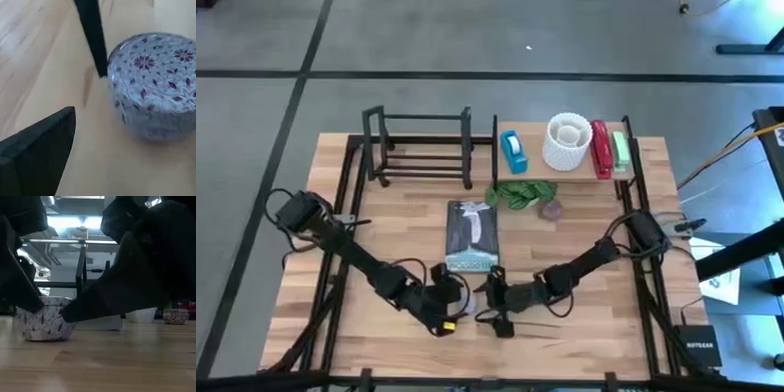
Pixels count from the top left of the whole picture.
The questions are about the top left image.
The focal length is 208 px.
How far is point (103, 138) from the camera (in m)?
0.125
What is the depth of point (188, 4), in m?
0.216
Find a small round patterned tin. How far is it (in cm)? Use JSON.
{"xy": [165, 81], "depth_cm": 9.9}
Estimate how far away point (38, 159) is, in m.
0.067
